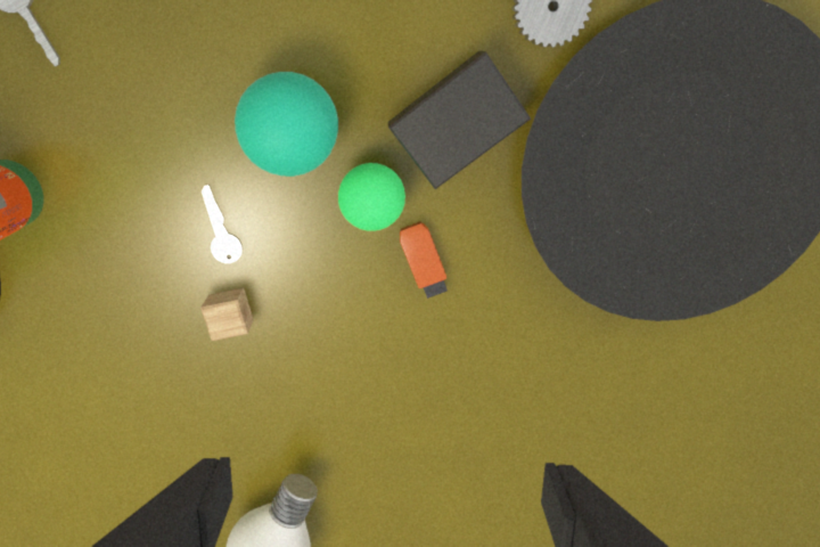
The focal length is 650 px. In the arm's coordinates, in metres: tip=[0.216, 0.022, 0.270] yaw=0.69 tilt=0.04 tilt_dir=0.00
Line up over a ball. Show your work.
Ball: pixel (371, 196)
Spot straight below the gripper: (379, 193)
Offset right in the picture: about -0.004 m
Offset up in the picture: about -0.002 m
Picture right, in the arm's axes = (cos(yaw), sin(yaw)) = (cos(0.69), sin(0.69)) = (0.771, 0.637)
Picture up, in the arm's axes = (-sin(yaw), cos(yaw)) = (-0.637, 0.771)
Move = offset right * picture right + offset up * picture up = -0.004 * (0.771, 0.637) + (-0.002) * (-0.637, 0.771) = (-0.002, -0.004) m
Target = tip + move = (0.216, 0.022) + (-0.002, -0.004) = (0.214, 0.018) m
Distance to move = sqrt((-0.002)^2 + (-0.004)^2) = 0.004 m
Lined up already (within 0.02 m)? 0.004 < 0.02, so yes
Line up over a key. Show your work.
Key: pixel (222, 237)
Spot straight below the gripper: (379, 193)
Offset right in the picture: about -0.098 m
Offset up in the picture: about -0.037 m
Picture right, in the arm's axes = (cos(yaw), sin(yaw)) = (cos(0.69), sin(0.69)) = (0.771, 0.637)
Picture up, in the arm's axes = (-sin(yaw), cos(yaw)) = (-0.637, 0.771)
Move = offset right * picture right + offset up * picture up = -0.098 * (0.771, 0.637) + (-0.037) * (-0.637, 0.771) = (-0.052, -0.091) m
Target = tip + move = (0.216, 0.022) + (-0.052, -0.091) = (0.164, -0.069) m
Distance to move = sqrt((-0.052)^2 + (-0.091)^2) = 0.105 m
Lined up already (within 0.02 m)? 0.105 >= 0.02, so no
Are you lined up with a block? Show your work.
Block: pixel (458, 119)
Spot straight below the gripper: (379, 193)
Offset right in the picture: about 0.044 m
Offset up in the picture: about 0.040 m
Picture right, in the arm's axes = (cos(yaw), sin(yaw)) = (cos(0.69), sin(0.69)) = (0.771, 0.637)
Picture up, in the arm's axes = (-sin(yaw), cos(yaw)) = (-0.637, 0.771)
Move = offset right * picture right + offset up * picture up = 0.044 * (0.771, 0.637) + 0.040 * (-0.637, 0.771) = (0.008, 0.059) m
Target = tip + move = (0.216, 0.022) + (0.008, 0.059) = (0.224, 0.081) m
Distance to move = sqrt(0.008^2 + 0.059^2) = 0.060 m
Lined up (within 0.02 m)? 0.060 >= 0.02, so no
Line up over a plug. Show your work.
Plug: pixel (423, 259)
Spot straight below the gripper: (379, 193)
Offset right in the picture: about 0.028 m
Offset up in the picture: about -0.049 m
Picture right, in the arm's axes = (cos(yaw), sin(yaw)) = (cos(0.69), sin(0.69)) = (0.771, 0.637)
Picture up, in the arm's axes = (-sin(yaw), cos(yaw)) = (-0.637, 0.771)
Move = offset right * picture right + offset up * picture up = 0.028 * (0.771, 0.637) + (-0.049) * (-0.637, 0.771) = (0.053, -0.020) m
Target = tip + move = (0.216, 0.022) + (0.053, -0.020) = (0.269, 0.002) m
Distance to move = sqrt(0.053^2 + (-0.020)^2) = 0.057 m
Lined up already (within 0.02 m)? 0.057 >= 0.02, so no
